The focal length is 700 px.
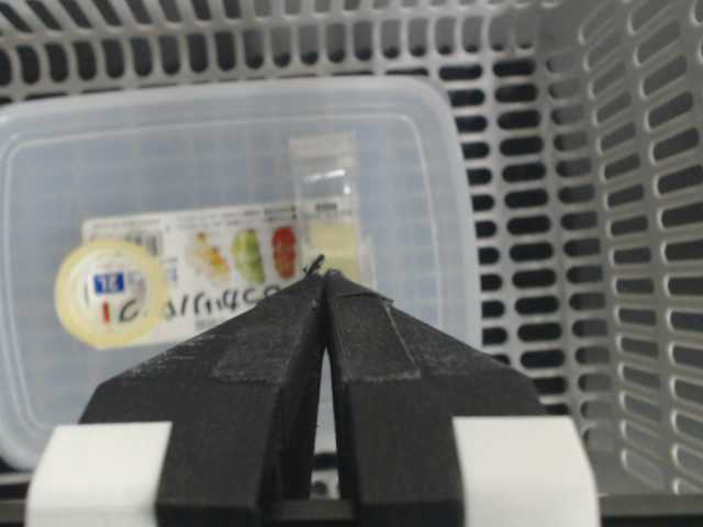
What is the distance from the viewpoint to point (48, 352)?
286 mm

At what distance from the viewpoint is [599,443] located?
0.368 meters

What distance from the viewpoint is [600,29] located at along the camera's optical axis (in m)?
0.342

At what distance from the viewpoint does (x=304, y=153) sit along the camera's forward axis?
0.963ft

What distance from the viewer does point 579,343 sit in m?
0.374

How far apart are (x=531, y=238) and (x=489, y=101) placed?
7.8cm

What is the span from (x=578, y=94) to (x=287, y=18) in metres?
0.158

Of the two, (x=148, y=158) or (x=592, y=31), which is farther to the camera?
(x=592, y=31)

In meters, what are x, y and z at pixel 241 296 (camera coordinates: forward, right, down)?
(0.290, -0.041, 0.016)

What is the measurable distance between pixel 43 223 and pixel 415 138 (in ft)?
0.526

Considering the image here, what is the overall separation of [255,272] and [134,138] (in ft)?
0.250

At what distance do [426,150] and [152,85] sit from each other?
0.161 m

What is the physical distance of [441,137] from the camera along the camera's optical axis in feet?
0.984

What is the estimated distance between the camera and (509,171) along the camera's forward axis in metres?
0.387

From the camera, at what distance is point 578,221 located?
0.379m

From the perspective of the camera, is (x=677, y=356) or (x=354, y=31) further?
(x=354, y=31)

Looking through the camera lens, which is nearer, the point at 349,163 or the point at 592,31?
the point at 349,163

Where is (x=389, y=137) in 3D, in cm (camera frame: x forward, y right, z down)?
(29.9, 2.2, -5.2)

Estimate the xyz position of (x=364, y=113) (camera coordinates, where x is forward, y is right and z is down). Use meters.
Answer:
(0.299, 0.011, -0.062)

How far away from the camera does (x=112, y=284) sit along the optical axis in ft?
0.945

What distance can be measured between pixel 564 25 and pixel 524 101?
0.144 feet
